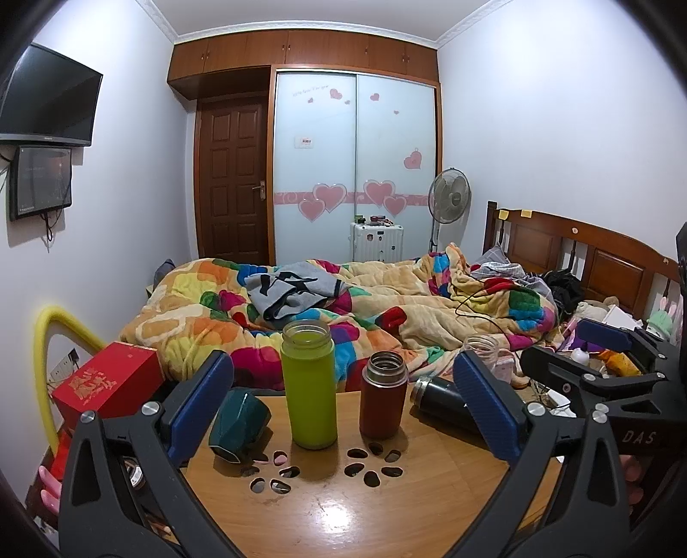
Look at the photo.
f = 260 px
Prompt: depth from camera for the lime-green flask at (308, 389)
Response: Around 27.5 cm.

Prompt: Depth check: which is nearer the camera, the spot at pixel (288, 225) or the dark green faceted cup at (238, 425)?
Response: The dark green faceted cup at (238, 425).

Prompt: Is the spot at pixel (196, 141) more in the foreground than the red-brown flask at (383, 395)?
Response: No.

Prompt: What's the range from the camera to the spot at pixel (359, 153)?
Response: Around 209.5 cm.

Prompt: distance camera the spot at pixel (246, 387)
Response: Around 53.9 cm.

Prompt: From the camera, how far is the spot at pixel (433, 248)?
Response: Around 226.2 cm.

